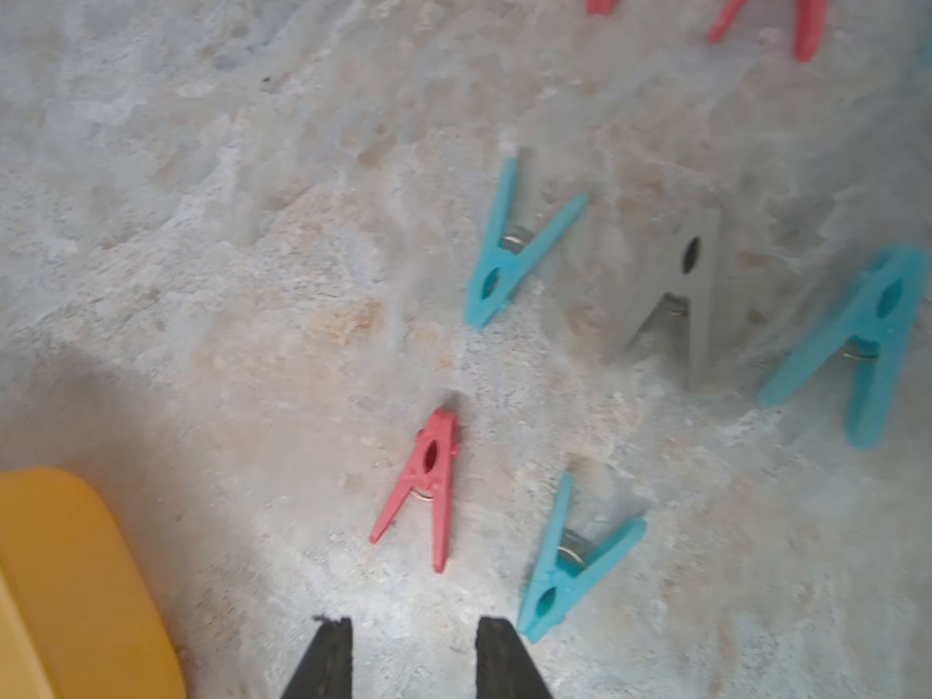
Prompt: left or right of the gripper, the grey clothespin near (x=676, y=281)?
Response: right

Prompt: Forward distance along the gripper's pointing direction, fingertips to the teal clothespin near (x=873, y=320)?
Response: 76 millimeters

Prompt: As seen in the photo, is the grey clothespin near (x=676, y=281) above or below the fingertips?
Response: above

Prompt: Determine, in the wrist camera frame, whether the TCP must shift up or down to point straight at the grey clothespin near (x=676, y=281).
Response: up

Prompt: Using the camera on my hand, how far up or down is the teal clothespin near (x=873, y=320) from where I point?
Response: 25 millimeters up

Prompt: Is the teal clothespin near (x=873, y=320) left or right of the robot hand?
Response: right

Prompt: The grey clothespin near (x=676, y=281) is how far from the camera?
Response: 174 millimeters

